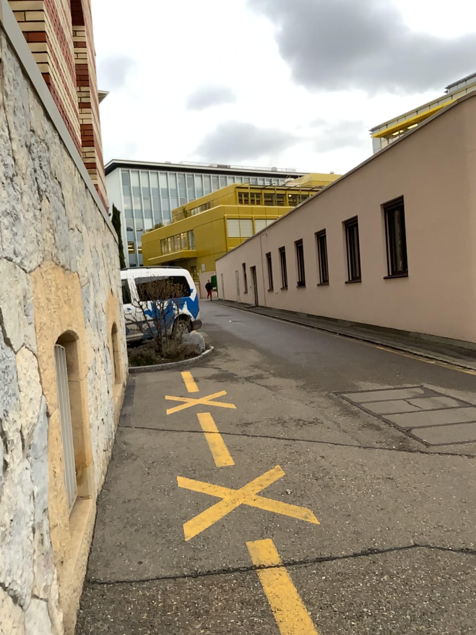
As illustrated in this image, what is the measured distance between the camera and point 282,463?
4.13 meters

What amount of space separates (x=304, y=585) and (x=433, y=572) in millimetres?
634

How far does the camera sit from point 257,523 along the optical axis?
3.13 m

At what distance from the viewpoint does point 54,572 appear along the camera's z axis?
6.52ft

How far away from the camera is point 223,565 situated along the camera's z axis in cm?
268

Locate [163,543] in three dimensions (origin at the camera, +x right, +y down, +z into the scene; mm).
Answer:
(-405, 1286, 2930)

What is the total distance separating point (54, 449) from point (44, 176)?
4.03 feet

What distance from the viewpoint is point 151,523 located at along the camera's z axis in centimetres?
316

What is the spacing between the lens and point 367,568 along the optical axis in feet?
8.57

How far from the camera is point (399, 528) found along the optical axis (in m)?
3.00

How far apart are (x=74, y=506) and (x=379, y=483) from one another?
2.01 m

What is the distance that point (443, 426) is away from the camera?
4863 millimetres

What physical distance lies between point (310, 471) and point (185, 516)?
3.63 ft

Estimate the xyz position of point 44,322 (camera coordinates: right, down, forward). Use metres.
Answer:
(-0.82, 0.05, 2.26)

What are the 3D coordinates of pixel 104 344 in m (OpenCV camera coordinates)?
(-1.25, 0.32, 4.97)

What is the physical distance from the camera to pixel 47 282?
241 centimetres
